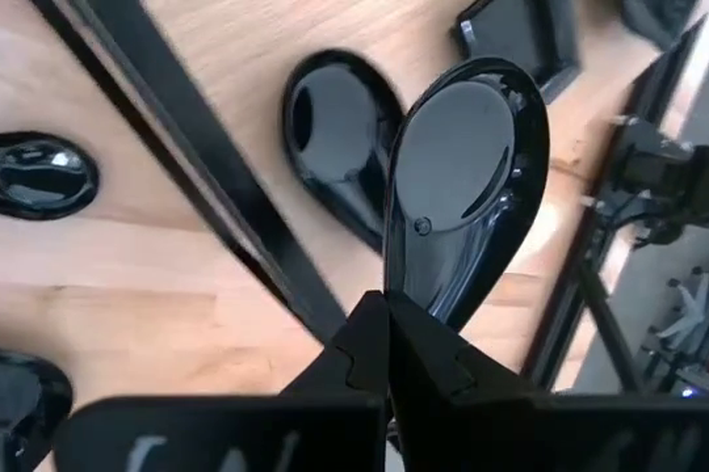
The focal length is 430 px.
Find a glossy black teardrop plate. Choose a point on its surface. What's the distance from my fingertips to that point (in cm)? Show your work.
Where the fingertips would meet: at (388, 314), depth ~ 11.0 cm
Glossy black teardrop plate: at (22, 176), depth ~ 23.4 cm
Forward = object depth - fingertip depth = 23.4 - 11.0 = 12.4 cm
Right of the fingertips ~ -19.2 cm
Down from the fingertips ~ -5.5 cm
Total distance = sqrt(forward**2 + right**2 + down**2) = sqrt(12.4**2 + (-19.2)**2 + (-5.5)**2) = 23.5 cm
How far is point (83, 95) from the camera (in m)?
0.24
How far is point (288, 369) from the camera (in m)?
0.39
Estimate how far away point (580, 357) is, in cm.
69.1
